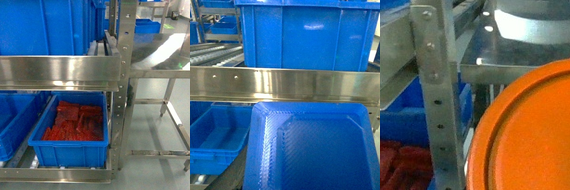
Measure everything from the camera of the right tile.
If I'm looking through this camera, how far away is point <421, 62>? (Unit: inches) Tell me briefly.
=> From the viewpoint of this photo, point <421, 62> is 23.3 inches away.
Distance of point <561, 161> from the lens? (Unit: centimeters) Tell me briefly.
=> Point <561, 161> has a depth from the camera of 6.4 centimeters.
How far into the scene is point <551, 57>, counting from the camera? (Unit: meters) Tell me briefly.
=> The camera sees point <551, 57> at a depth of 0.705 meters.
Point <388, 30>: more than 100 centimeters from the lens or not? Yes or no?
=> no
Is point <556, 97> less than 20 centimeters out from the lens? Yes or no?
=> yes
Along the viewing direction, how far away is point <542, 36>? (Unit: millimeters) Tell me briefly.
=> The estimated depth of point <542, 36> from the camera is 799 millimeters.
